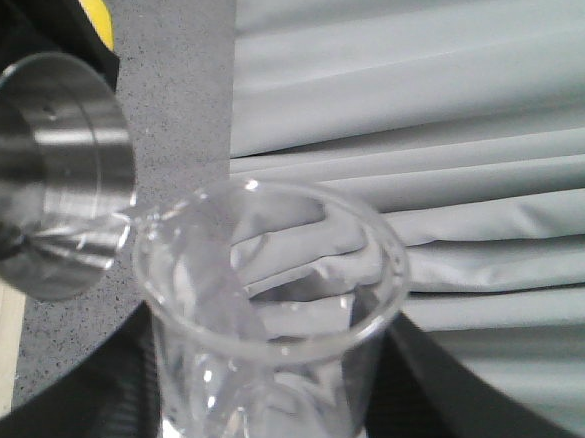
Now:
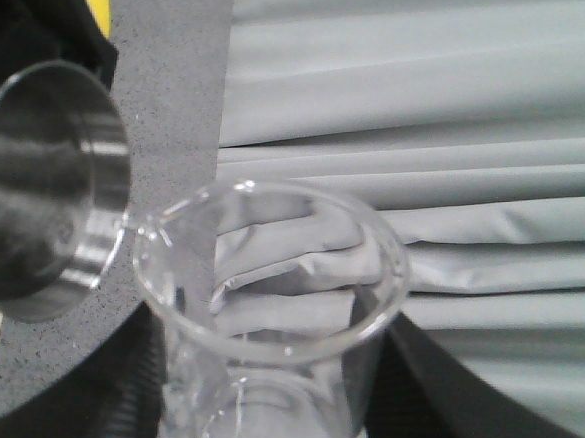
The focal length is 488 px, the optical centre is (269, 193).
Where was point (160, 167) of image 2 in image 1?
[172, 179]
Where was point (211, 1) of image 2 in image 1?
[215, 15]
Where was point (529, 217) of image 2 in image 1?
[548, 210]
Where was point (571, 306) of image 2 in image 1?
out of view
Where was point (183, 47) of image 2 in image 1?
[190, 61]
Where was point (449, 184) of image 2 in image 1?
[462, 181]
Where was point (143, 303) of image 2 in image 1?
on the gripper
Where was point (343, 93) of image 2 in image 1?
[350, 97]
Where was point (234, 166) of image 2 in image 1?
[246, 176]
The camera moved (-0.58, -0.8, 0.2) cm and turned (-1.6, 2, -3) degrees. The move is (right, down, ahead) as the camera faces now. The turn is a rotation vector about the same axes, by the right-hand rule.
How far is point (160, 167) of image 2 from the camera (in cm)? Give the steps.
In image 1: (172, 179)
Lens distortion: small
Corrected for the turn = (172, 179) rotated by (1.6, -2, 3) degrees = (155, 160)
Parallax in y = 160 - 167 = -7 px, too small to triangulate
Depth by eye ≈ 50.6 cm
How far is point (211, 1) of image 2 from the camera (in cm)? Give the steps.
In image 1: (215, 15)
Lens distortion: small
Corrected for the turn = (215, 15) rotated by (1.6, -2, 3) degrees = (207, -4)
Parallax in y = -4 - 1 = -5 px, too small to triangulate
Depth by eye ≈ 64.2 cm
